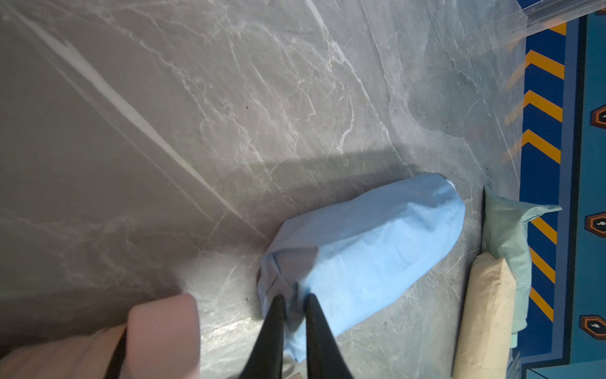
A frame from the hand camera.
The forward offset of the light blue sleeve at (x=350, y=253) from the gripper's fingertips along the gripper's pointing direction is 20 mm.
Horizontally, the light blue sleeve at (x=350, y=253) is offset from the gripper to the right.
